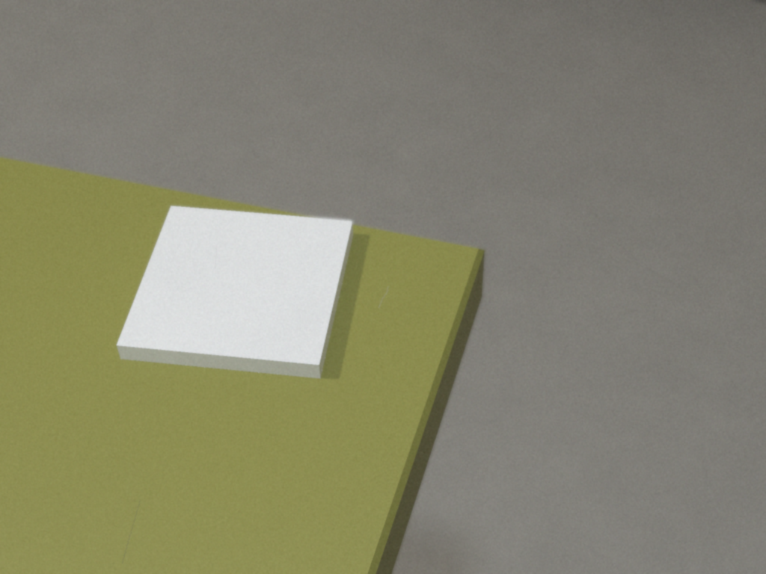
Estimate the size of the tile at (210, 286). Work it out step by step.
Real span ≈ 7.0 cm
Endpoints: (142, 280), (337, 299)
Span in pixels = sqrt((337 - 142)^2 + (299 - 280)^2) = 196 px
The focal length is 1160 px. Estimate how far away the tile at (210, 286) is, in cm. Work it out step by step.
Depth = focal length * real span / span in pixels = 1160 * 7.0 / 196 = 41.4 cm
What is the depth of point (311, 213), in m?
1.373
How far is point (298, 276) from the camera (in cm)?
41.1
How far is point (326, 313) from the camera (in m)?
0.399
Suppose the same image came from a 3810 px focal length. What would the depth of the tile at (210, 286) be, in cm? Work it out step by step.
Depth = focal length * real span / span in pixels = 3810 * 7.0 / 196 = 136.1 cm
